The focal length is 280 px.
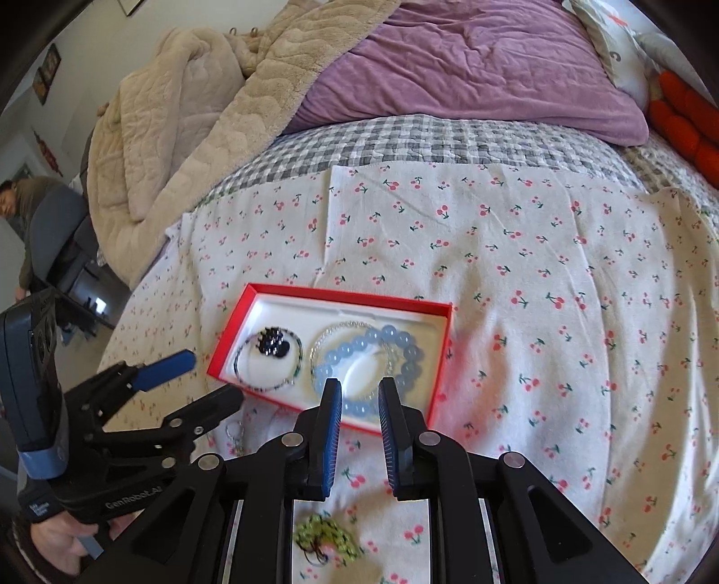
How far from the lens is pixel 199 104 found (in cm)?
49.7

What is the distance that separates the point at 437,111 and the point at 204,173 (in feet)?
1.530

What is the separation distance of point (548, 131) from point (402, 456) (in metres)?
0.500

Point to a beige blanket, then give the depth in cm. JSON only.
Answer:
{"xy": [180, 112], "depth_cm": 46.3}

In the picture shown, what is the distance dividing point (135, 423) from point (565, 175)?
634 millimetres

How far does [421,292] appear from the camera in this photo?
0.786 feet

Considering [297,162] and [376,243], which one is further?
[297,162]

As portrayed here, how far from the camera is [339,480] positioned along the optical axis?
18.0 centimetres

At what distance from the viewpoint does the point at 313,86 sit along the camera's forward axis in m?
0.398

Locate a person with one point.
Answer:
[27, 202]

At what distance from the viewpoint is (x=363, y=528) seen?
156 millimetres

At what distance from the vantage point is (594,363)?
6.45 inches

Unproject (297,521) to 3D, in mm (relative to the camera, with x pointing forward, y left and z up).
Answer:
(171, 50, -163)

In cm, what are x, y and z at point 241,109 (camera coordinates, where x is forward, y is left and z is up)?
(44.1, 26.0, 45.3)

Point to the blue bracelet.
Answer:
(360, 346)

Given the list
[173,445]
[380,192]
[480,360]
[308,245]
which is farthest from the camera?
[308,245]

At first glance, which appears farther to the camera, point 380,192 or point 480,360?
point 380,192

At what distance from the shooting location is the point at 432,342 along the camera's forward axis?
0.601 ft

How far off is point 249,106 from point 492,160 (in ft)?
1.653

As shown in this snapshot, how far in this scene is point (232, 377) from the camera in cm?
20.8
